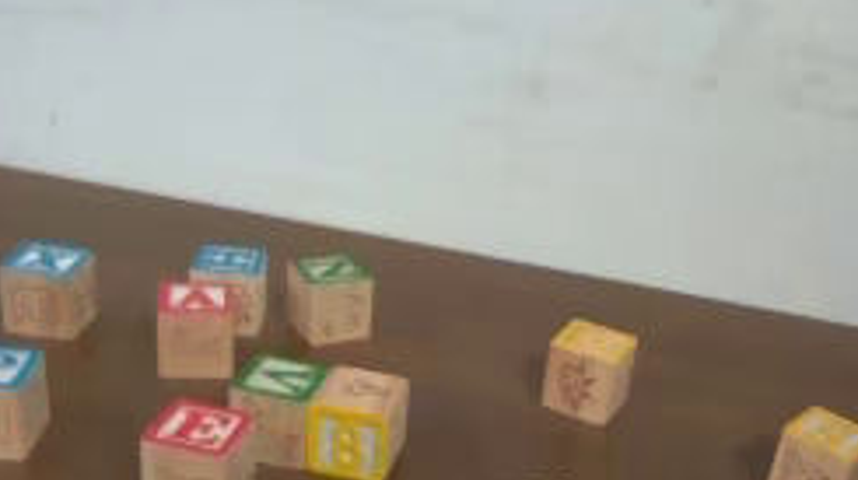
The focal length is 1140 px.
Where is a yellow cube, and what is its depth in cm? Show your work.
Position in the image: (358, 411)
Edge pixels: (351, 476), (362, 372)
Size in pixels = sqrt((362 - 351)^2 + (476 - 372)^2) = 105 px
True size: about 3.9 cm
Distance from the camera = focal length * true size / size in pixels = 1140 * 3.9 / 105 = 42.3 cm
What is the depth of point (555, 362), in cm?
48.9
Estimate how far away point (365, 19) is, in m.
0.582
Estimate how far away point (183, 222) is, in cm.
61.9
